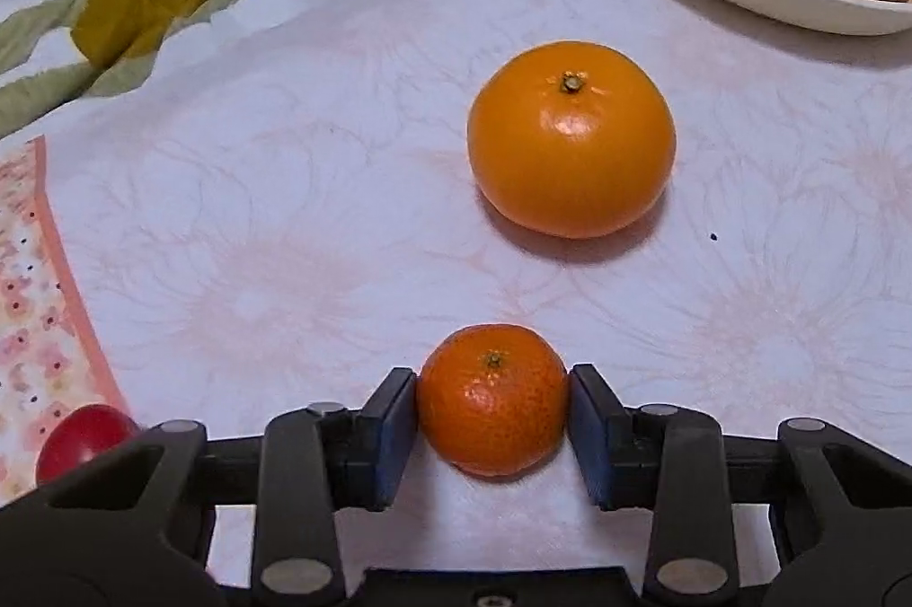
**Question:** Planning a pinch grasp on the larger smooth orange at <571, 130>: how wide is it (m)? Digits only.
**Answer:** 0.058

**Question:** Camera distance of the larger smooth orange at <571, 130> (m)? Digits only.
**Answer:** 0.169

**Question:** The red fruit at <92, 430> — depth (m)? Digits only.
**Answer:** 0.139

